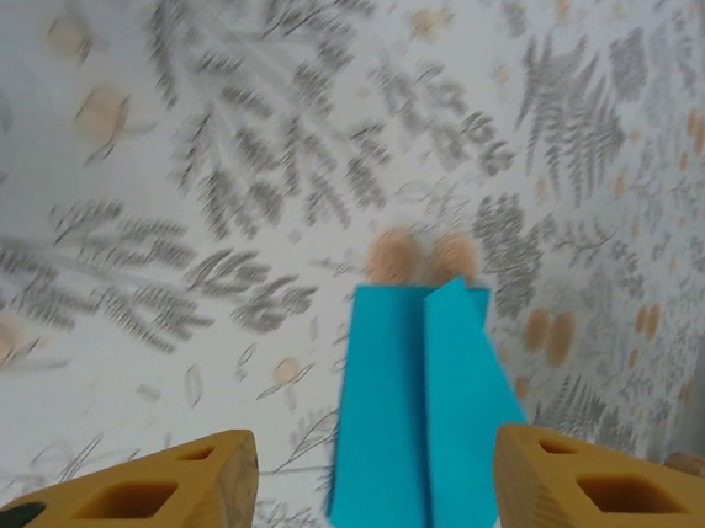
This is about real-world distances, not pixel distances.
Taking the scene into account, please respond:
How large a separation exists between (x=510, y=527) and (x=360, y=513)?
150 mm

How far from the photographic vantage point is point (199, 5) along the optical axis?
0.449 feet

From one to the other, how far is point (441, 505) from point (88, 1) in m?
0.242

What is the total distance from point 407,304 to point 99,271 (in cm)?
12.7

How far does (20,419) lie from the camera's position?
0.123m

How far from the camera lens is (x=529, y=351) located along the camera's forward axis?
30.5cm

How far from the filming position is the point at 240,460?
3.31 inches

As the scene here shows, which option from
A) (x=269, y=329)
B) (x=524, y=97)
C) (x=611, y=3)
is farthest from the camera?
(x=611, y=3)

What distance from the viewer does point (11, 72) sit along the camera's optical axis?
0.111 m

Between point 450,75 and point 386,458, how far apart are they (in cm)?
17.5

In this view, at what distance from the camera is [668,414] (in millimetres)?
587

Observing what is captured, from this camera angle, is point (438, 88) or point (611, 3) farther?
point (611, 3)

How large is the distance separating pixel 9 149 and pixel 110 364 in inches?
2.36

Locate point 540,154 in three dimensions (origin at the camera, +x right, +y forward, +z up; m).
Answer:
(0.108, 0.277, 0.063)

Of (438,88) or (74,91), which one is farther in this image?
(438,88)

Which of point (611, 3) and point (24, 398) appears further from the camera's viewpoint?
point (611, 3)

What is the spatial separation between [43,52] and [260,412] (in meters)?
0.124

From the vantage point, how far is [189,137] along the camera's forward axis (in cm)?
14.1

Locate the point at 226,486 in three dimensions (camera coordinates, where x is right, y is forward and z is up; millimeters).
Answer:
(-20, 77, -35)

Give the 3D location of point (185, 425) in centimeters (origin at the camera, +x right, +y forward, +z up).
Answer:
(-5.3, 15.3, -5.1)

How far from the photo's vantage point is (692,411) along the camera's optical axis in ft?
2.230

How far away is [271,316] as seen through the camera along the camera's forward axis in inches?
6.65

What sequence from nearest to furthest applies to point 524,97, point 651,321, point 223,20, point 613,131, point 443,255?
point 223,20 < point 443,255 < point 524,97 < point 613,131 < point 651,321
